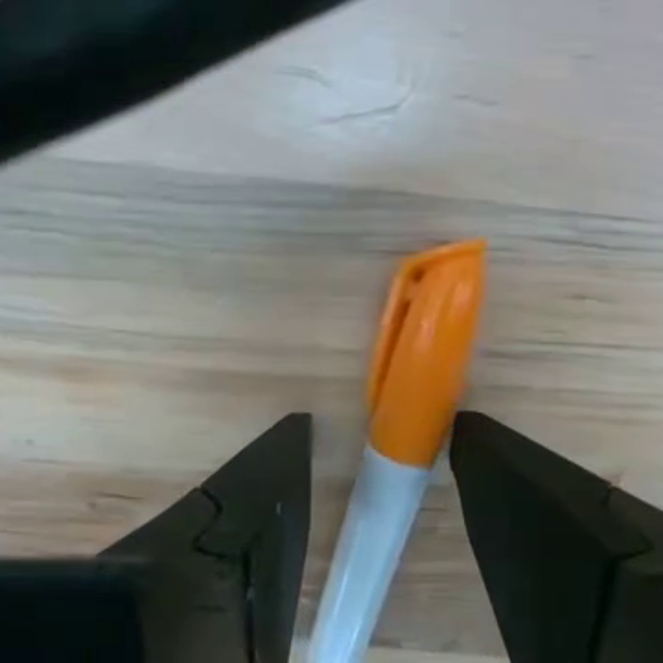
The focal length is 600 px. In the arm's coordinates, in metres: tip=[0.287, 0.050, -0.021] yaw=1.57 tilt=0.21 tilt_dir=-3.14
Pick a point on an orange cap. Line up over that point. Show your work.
Orange cap: pixel (435, 291)
Going straight down, the gripper lands at: (390, 441)
Gap right in the picture ≈ 0.006 m
Gap up in the picture ≈ 0.029 m
Picture right, in the arm's axes = (cos(yaw), sin(yaw)) = (cos(1.57), sin(1.57)) = (0.001, 1.000)
Picture up, in the arm's axes = (-sin(yaw), cos(yaw)) = (-1.000, 0.001)
Move = gap right * picture right + gap up * picture up = 0.006 * (0.001, 1.000) + 0.029 * (-1.000, 0.001) = (-0.029, 0.006) m
New position = tip + move = (0.287, 0.050) + (-0.029, 0.006) = (0.258, 0.056) m
Distance to move = sqrt((-0.029)^2 + 0.006^2) = 0.030 m
Lined up before the move (within 0.02 m)? 0.030 >= 0.02, so no
